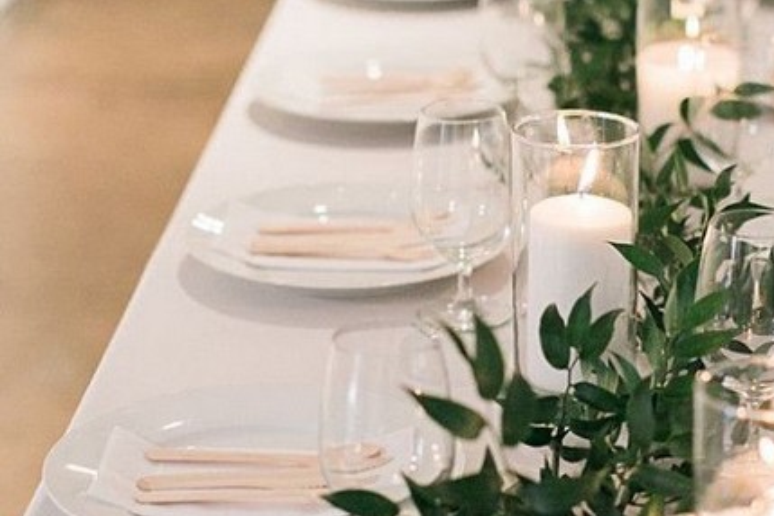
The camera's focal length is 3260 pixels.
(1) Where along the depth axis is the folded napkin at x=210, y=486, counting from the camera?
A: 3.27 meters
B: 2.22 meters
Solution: B
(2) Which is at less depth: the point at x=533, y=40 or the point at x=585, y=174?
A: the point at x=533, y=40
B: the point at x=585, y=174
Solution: B
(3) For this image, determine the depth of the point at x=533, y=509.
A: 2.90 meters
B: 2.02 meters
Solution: B
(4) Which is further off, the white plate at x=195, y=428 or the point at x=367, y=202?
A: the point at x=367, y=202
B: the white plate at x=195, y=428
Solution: A
